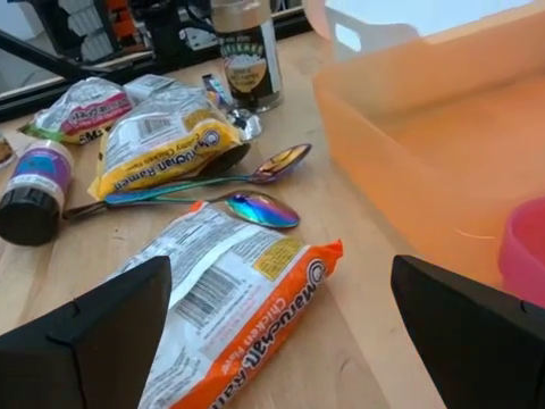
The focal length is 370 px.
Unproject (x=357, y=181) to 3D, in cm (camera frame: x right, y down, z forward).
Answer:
(6.1, -1.7, 27.4)

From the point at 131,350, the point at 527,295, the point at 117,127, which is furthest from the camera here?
the point at 117,127

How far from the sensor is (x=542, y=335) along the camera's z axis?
0.06 metres

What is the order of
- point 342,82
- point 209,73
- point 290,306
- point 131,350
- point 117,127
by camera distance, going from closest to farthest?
point 131,350
point 290,306
point 342,82
point 117,127
point 209,73

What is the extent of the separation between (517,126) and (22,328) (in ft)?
1.13

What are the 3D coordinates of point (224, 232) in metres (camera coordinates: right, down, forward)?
(-0.028, 0.016, 0.208)

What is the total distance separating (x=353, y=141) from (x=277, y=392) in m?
0.16

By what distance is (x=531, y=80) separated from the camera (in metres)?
0.35

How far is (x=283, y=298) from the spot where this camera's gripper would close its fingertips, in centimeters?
7.4

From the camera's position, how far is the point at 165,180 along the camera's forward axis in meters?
0.31

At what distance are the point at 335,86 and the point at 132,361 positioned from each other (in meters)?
0.26

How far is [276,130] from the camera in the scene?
0.37 m

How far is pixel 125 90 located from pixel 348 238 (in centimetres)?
35.0

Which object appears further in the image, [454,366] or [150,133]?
[150,133]

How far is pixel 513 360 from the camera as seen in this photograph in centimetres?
6.7

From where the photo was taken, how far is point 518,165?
0.26 meters

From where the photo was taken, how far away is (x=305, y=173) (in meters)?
0.30

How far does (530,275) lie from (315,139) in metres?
0.23

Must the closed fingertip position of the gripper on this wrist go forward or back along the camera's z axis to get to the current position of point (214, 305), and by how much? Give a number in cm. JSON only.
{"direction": "forward", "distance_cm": 6.1}

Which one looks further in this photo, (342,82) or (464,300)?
(342,82)

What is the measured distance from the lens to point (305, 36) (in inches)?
22.88

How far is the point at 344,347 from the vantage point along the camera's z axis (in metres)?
0.18

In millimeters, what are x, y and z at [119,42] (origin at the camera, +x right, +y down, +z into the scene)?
(-1036, -1097, 2408)

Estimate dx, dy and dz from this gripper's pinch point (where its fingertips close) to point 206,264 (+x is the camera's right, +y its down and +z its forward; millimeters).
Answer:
(-37, 11, 78)

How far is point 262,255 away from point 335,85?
0.17m

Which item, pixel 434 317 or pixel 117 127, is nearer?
pixel 434 317

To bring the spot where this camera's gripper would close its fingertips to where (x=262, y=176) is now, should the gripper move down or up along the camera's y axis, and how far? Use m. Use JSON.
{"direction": "up", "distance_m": 0.042}
